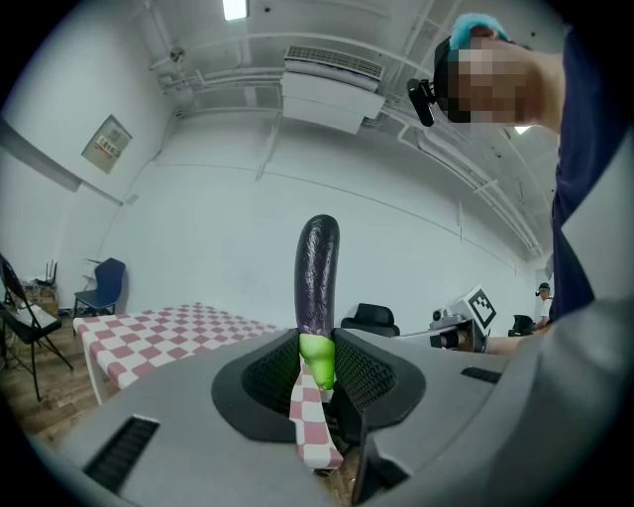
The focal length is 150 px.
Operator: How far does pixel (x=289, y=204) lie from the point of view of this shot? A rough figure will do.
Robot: 1.3 m
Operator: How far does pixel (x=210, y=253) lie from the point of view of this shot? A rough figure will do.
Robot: 1.2 m
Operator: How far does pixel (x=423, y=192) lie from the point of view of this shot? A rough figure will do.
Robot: 1.6 m
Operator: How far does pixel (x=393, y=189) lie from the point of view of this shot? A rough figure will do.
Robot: 1.5 m
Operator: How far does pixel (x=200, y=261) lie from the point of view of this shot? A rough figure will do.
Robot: 1.2 m
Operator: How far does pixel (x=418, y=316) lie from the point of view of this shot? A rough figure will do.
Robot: 1.3 m
